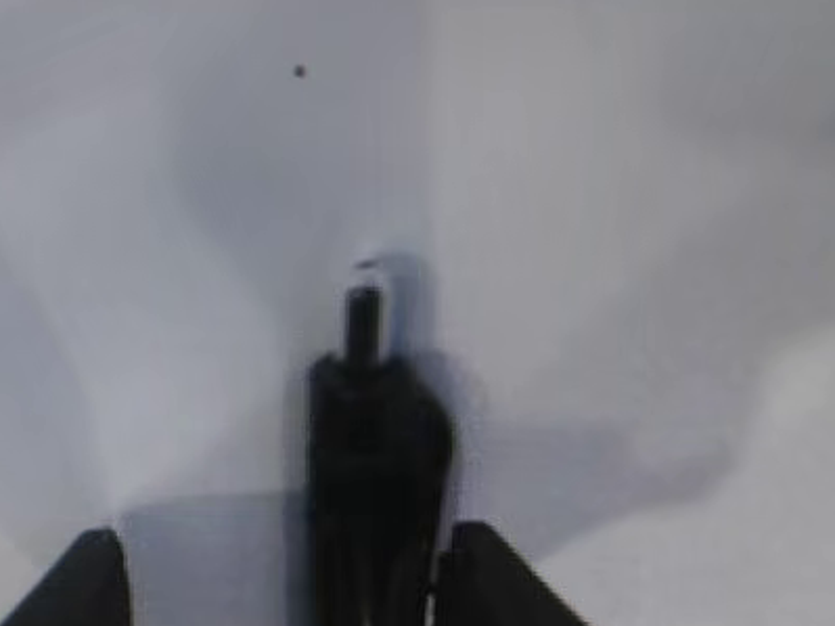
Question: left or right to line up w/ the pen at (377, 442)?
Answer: right

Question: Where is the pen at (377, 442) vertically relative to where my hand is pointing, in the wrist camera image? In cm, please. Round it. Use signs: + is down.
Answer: -2

